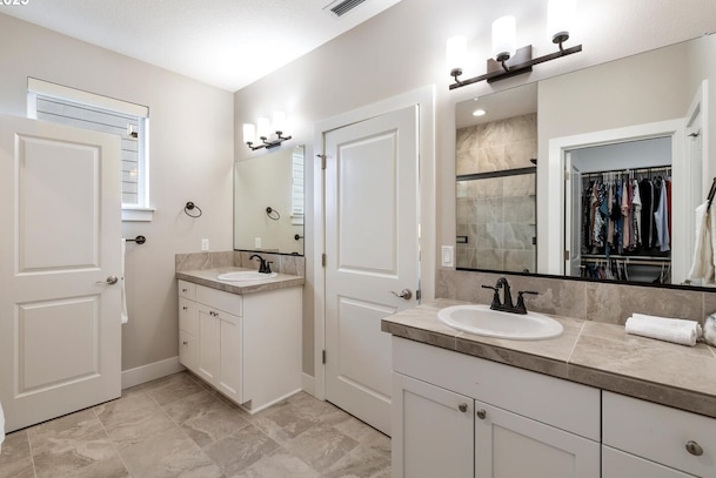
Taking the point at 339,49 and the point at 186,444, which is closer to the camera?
the point at 186,444

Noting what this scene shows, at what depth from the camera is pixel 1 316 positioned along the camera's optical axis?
6.44 ft

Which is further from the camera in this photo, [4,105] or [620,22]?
[4,105]

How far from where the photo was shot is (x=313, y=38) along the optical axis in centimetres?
236

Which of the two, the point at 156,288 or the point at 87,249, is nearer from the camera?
the point at 87,249

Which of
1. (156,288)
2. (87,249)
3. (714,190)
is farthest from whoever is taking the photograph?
(156,288)

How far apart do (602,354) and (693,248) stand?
583 millimetres

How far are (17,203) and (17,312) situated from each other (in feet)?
2.28

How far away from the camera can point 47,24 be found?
2.18m

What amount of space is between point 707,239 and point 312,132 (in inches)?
88.4

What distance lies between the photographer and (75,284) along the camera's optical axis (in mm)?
2223

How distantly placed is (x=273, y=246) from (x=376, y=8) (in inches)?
75.9

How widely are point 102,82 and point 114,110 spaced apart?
0.21 metres

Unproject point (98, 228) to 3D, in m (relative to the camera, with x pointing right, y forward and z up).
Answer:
(-1.88, 2.30, 0.08)

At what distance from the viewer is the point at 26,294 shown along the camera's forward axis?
80.6 inches

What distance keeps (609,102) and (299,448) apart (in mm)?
2331

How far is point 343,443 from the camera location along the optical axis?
195 cm

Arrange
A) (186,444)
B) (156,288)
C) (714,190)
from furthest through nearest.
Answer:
(156,288) → (186,444) → (714,190)

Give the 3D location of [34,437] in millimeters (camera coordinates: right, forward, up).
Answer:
(-1987, 1947, -1221)

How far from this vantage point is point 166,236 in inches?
111

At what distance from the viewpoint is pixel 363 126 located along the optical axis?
2.14 meters

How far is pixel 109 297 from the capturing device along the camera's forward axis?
2.37 m

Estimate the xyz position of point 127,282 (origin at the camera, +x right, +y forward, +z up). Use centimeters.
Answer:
(-189, 262, -36)
